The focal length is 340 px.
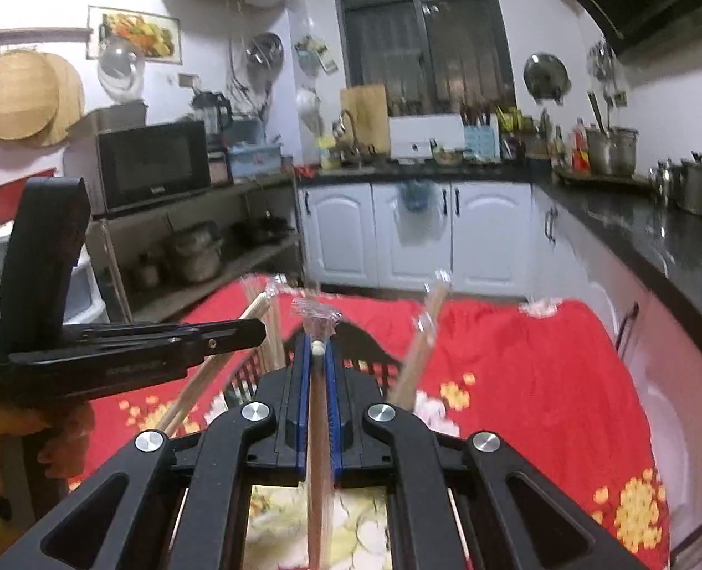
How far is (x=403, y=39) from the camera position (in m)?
1.913

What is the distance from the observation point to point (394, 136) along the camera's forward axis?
6.831 feet

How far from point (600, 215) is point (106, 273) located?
160.8 centimetres

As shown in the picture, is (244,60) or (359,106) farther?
(359,106)

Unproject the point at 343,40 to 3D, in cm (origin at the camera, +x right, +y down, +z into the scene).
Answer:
(-1.3, -169.5, 192.9)

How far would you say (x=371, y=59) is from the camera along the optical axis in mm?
2053

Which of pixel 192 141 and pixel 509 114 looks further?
pixel 509 114

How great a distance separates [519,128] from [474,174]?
0.609 meters

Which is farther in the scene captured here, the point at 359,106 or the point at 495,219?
the point at 359,106

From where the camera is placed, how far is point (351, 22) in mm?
1960

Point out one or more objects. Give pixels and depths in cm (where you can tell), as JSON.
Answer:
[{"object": "microwave", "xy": [154, 164], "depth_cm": 91.7}, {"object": "holder", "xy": [364, 341], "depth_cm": 32.0}, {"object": "brown wrapped chopstick", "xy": [317, 480]}]

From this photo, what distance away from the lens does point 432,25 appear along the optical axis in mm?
1776

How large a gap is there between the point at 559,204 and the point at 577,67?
1338 mm

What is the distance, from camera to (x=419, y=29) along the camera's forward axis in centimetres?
182.9

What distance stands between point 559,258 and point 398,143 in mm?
1436

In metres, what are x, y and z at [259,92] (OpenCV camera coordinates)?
(-0.569, -1.238, 1.883)

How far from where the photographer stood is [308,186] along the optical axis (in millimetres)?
1825

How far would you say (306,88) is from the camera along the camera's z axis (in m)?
1.991
